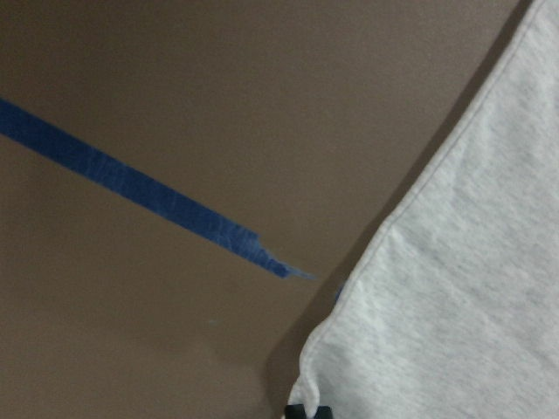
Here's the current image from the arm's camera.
If I'm looking through this camera, how far away is the spot at pixel (51,343)? Answer in millimeters. The photo places the spot at pixel (51,343) at a depth of 145 mm.
Taking depth into account, what's the distance between the spot at pixel (530,154) and the spot at pixel (51,343)? Answer in millimeters. The 3D distance between the spot at pixel (530,154) and the spot at pixel (51,343) comes to 199 mm.
How far off is the spot at pixel (322,246) from whoever took this picture? Answer in millimeters. The spot at pixel (322,246) lies at roughly 158 mm from the camera.
Find the real distance, not the image one, between the spot at pixel (322,246) and the spot at pixel (127,340). Answer in millimeters. The Euclidean distance from the spot at pixel (322,246) to the spot at pixel (127,340) measures 81 mm.
The spot at pixel (528,65) — depth? Answer in millimeters. From the viewpoint of this photo, the spot at pixel (528,65) is 160 mm away.
is the spot at pixel (127,340) further away than 210 mm from cam
True or false? false
Is it the spot at pixel (530,154) or the spot at pixel (53,166) that's closer to the camera? Between the spot at pixel (530,154) and the spot at pixel (53,166), the lens is nearest to the spot at pixel (53,166).
